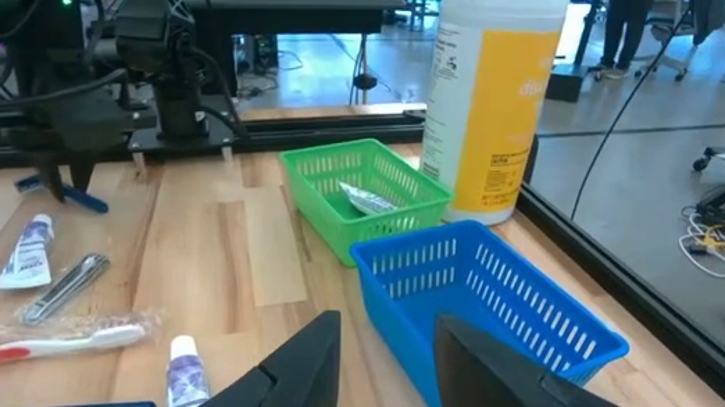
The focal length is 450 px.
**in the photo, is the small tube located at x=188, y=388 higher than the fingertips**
No.

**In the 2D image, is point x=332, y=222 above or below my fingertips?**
Point x=332, y=222 appears above the fingertips in the 2D image.

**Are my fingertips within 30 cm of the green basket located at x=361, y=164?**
no

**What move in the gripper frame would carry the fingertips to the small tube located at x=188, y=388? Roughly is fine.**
Go 4 in left, 4 in down and 5 in forward.

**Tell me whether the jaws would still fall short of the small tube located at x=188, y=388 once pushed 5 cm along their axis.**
yes

